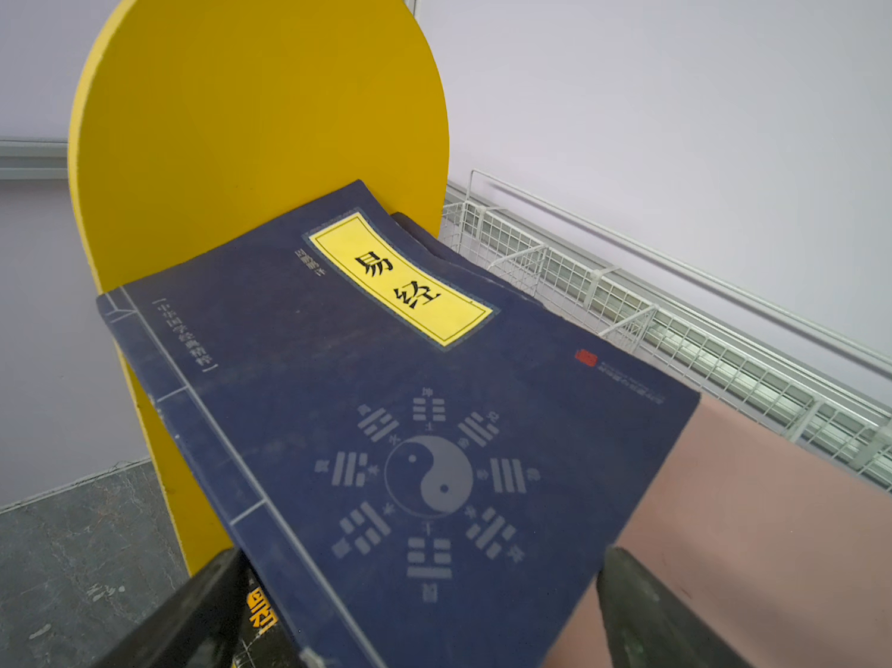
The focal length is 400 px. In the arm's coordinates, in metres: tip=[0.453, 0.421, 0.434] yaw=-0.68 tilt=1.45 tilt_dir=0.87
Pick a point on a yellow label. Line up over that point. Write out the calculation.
Yellow label: pixel (403, 280)
Going straight down, the gripper lands at: (416, 571)
Error right in the picture ≈ -0.008 m
Error up in the picture ≈ 0.109 m
Picture right, in the arm's axes = (cos(yaw), sin(yaw)) = (cos(-0.68), sin(-0.68)) = (0.778, -0.629)
Picture up, in the arm's axes = (-sin(yaw), cos(yaw)) = (0.629, 0.778)
Move = error right × picture right + error up × picture up = -0.008 × (0.778, -0.629) + 0.109 × (0.629, 0.778) = (0.062, 0.090) m
Target = tip + move = (0.453, 0.421) + (0.062, 0.090) = (0.515, 0.511) m
Length of the move = √(0.062² + 0.090²) = 0.109 m
Lined up before the move (within 0.02 m)? 0.109 ≥ 0.02, so no
